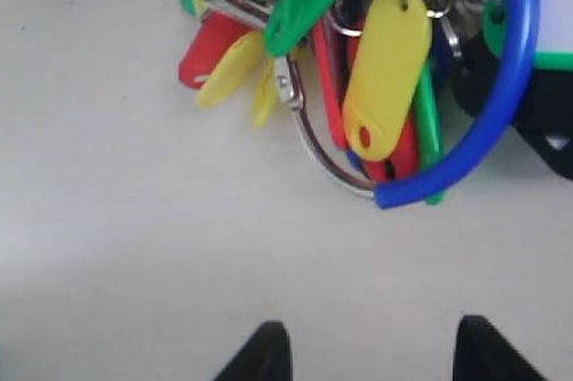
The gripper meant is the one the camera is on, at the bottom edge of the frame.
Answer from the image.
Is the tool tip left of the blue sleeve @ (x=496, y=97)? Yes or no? yes
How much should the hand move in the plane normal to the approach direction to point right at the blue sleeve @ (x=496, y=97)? right 1.1 inches, then up 1.8 inches
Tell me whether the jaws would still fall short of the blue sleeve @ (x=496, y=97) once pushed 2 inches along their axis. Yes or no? no
